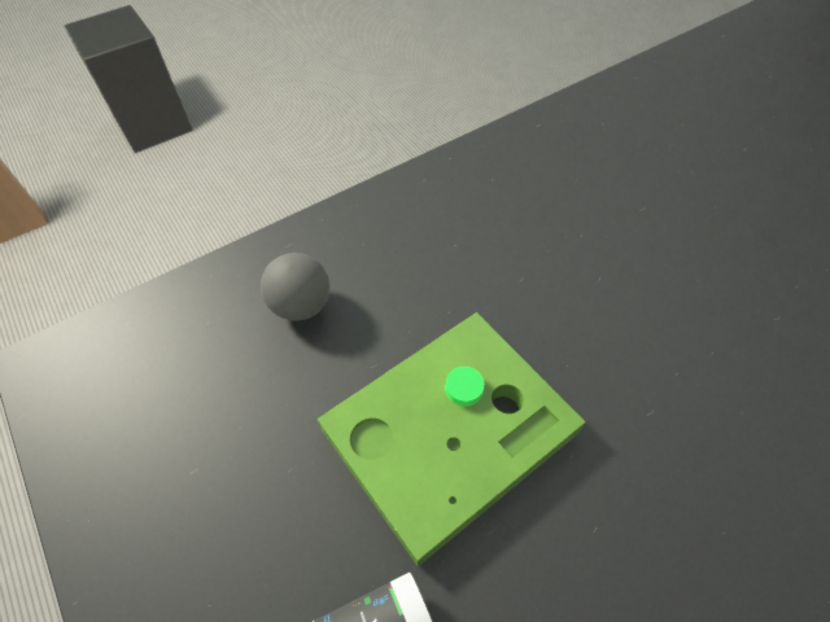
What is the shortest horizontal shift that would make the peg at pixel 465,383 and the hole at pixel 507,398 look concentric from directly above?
Approx. 39 millimetres
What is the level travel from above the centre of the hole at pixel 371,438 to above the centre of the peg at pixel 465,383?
Approx. 92 millimetres
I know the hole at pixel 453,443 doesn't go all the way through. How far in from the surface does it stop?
Approx. 7 millimetres
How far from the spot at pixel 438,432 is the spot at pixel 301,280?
Approx. 187 millimetres
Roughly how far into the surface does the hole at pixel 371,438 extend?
Approx. 6 millimetres
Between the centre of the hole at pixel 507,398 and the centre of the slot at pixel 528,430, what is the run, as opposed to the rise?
Approx. 33 millimetres
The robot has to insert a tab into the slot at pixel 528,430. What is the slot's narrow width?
Approx. 18 millimetres
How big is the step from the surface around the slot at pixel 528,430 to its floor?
Approx. 6 millimetres
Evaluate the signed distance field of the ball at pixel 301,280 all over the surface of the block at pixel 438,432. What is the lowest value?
Approx. 95 millimetres
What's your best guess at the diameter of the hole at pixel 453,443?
Approx. 12 millimetres
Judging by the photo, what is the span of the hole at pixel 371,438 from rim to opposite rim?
Approx. 37 millimetres
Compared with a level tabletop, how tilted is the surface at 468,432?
Approx. 0 deg
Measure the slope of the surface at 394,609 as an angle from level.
Approx. 18 deg
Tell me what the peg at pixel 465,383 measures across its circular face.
Approx. 33 millimetres
